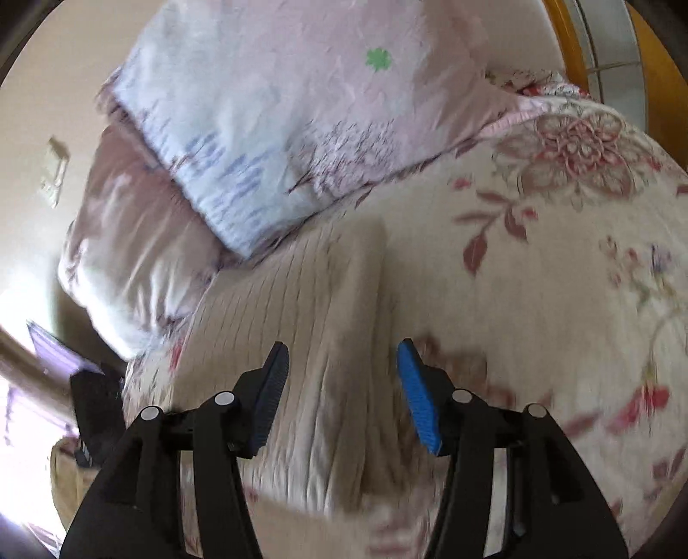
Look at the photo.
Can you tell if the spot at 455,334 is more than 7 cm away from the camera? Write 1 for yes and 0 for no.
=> 1
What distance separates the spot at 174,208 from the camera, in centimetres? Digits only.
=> 32
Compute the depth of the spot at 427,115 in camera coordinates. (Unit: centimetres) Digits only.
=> 21
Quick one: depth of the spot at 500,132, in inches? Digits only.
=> 9
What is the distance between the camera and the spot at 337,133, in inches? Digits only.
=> 9
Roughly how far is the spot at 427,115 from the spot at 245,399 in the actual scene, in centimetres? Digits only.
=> 27
